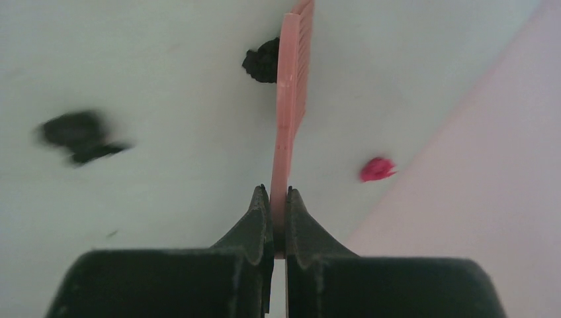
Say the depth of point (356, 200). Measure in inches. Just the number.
19.9
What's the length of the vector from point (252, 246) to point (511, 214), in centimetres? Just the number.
49.0
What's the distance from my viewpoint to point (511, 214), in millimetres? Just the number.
418
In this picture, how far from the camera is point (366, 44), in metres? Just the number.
0.285
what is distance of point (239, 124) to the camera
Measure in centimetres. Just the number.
26.5
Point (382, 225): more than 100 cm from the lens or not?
No.
